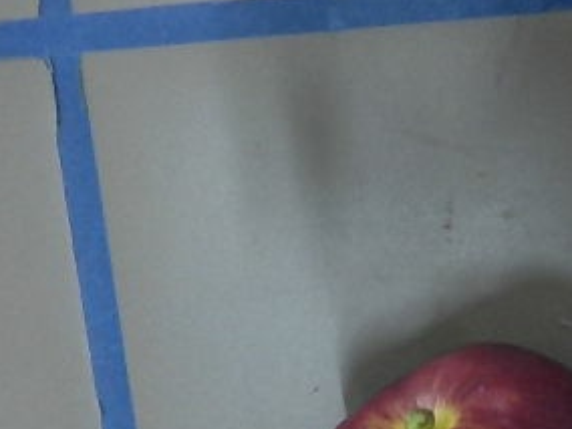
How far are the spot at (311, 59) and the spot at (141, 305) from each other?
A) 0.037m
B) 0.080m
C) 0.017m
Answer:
B)
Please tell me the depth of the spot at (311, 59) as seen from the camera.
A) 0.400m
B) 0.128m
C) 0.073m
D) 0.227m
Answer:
D)
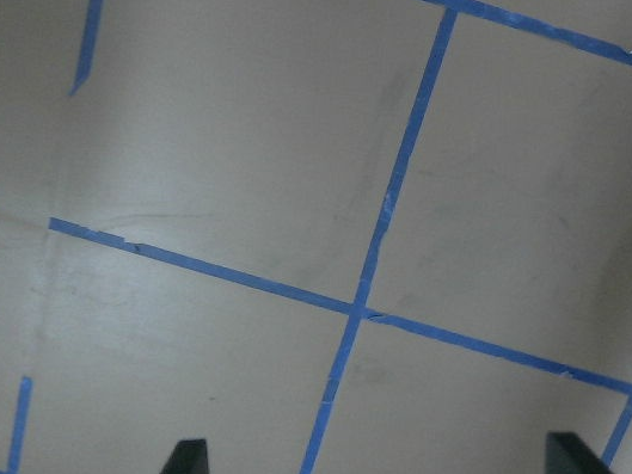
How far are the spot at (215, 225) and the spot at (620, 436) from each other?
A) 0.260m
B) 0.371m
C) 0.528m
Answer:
B)
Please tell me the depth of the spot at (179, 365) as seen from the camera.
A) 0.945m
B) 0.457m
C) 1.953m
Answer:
B)
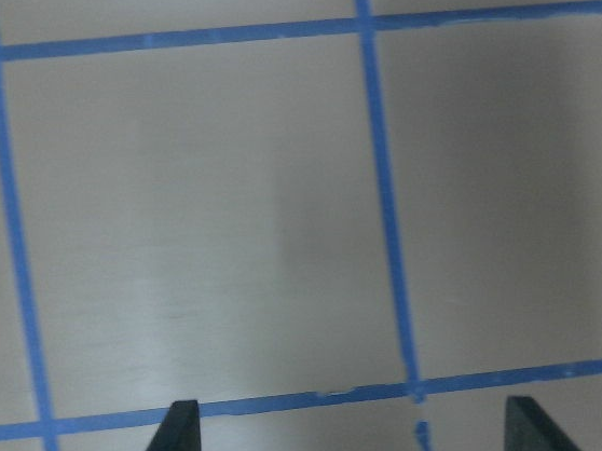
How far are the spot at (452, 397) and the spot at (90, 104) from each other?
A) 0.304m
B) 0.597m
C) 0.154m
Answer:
A)
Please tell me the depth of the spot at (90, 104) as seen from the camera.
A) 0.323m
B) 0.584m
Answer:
A)
